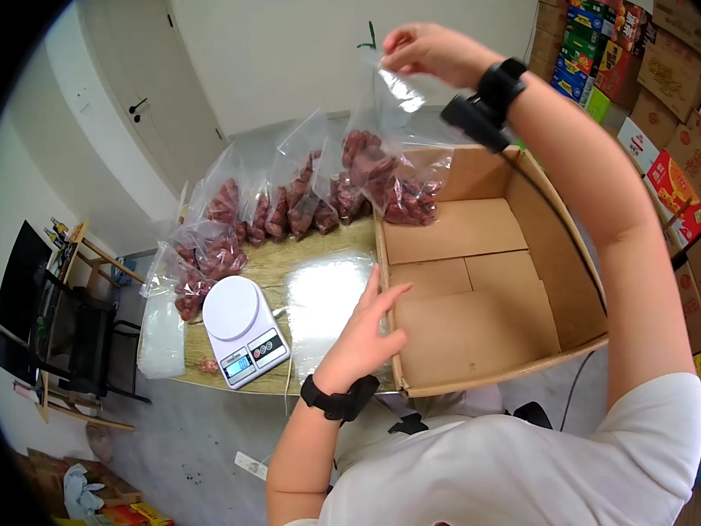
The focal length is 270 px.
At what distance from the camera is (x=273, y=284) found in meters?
0.56

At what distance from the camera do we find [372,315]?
0.30m

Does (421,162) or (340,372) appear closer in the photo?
(340,372)

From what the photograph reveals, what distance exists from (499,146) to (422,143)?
0.28m

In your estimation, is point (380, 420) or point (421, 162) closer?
point (421, 162)

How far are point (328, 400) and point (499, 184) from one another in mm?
571

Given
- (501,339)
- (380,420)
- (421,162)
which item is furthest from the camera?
(380,420)

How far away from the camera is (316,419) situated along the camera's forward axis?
10.44 inches

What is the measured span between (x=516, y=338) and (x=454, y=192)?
341 millimetres

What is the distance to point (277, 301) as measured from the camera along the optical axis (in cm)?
53.9

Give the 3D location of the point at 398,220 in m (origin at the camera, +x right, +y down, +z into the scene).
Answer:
(0.100, -0.089, 0.551)

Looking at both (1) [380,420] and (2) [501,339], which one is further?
(1) [380,420]

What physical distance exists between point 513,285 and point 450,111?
380 millimetres

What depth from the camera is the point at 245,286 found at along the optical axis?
527 millimetres

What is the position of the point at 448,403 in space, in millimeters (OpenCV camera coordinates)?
(212, 313, 512)

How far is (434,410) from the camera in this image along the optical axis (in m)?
0.54

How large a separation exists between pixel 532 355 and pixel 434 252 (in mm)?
282

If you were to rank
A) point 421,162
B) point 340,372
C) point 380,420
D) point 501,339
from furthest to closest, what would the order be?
point 380,420 > point 421,162 > point 501,339 > point 340,372

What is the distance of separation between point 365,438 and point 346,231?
1.563 ft

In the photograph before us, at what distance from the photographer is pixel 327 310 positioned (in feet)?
1.58

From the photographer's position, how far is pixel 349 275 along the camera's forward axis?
1.671 feet

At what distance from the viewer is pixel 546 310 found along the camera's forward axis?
41.5 centimetres

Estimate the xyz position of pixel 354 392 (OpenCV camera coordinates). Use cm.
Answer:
(0.2, 16.2, 31.2)
